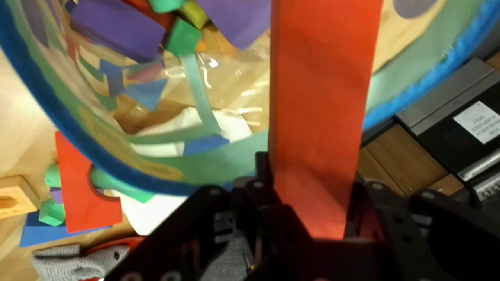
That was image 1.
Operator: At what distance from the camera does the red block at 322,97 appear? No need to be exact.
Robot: 11 centimetres
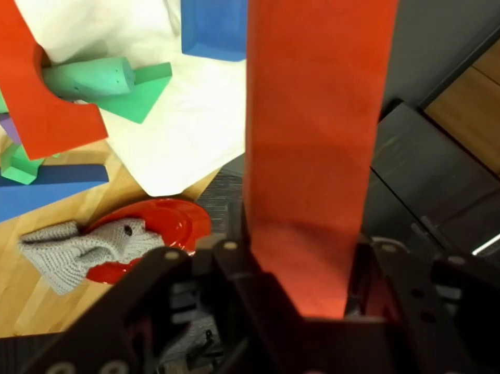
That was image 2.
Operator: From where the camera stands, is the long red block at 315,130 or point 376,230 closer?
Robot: the long red block at 315,130
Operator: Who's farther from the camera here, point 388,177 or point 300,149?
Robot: point 388,177
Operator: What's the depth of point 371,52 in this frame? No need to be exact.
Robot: 11 centimetres
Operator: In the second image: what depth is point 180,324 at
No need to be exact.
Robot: 12 centimetres
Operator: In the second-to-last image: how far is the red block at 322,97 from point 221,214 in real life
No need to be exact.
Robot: 6 centimetres
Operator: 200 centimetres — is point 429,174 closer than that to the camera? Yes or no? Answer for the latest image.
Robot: no
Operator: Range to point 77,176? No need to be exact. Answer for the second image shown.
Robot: 53 centimetres
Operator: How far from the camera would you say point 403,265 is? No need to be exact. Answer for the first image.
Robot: 7 centimetres
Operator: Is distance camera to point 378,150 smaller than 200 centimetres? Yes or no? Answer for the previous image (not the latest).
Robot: no
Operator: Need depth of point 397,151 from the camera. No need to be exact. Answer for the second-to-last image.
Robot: 252 centimetres
